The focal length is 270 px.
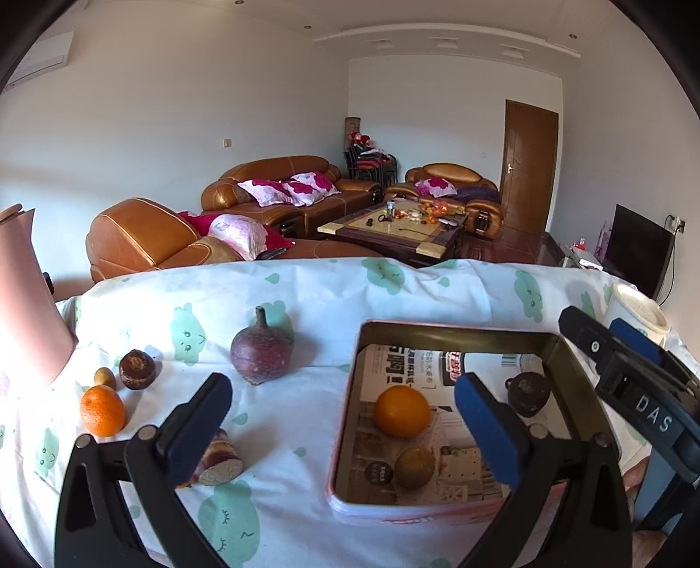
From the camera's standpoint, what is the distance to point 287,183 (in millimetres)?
2438

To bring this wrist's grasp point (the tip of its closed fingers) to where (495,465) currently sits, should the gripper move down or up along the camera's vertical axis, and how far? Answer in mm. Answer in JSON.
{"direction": "down", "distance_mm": 18}

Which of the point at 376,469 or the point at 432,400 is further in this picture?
the point at 432,400

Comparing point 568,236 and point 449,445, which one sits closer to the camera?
point 449,445

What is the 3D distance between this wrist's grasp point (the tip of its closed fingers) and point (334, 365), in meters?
0.11

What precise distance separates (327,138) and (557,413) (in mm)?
4299

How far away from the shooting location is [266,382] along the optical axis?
0.22 metres

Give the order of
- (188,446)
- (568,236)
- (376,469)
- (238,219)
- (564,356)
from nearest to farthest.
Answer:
(188,446) < (376,469) < (564,356) < (238,219) < (568,236)

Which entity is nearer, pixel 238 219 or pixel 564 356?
pixel 564 356

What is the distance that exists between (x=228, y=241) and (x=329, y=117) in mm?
3453

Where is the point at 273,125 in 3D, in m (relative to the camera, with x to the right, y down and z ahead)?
(-0.828, -2.087, 2.656)

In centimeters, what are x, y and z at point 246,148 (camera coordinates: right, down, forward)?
(-104.4, -165.1, 247.5)

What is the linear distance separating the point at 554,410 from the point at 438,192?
3.40 meters

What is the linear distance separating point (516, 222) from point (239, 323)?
14.866 feet

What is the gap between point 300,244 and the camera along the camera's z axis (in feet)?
5.03

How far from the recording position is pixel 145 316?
0.764 feet

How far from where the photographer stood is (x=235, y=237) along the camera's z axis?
1.16m

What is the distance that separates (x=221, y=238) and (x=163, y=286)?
1029 mm

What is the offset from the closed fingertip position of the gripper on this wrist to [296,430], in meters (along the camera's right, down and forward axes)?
(-0.033, 0.062, 0.048)

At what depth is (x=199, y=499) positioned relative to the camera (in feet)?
0.40

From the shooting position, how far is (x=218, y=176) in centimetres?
230.6

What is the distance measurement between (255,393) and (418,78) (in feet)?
15.58

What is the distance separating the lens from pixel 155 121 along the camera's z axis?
1472 millimetres

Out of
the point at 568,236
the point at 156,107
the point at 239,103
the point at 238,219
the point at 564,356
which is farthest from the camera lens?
the point at 568,236

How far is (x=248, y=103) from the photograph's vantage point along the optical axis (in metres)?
2.23

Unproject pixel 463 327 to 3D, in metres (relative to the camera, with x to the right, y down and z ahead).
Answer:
(0.103, 0.024, 0.210)

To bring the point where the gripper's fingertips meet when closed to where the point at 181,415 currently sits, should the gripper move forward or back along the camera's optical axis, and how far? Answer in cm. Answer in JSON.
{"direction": "back", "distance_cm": 6.1}
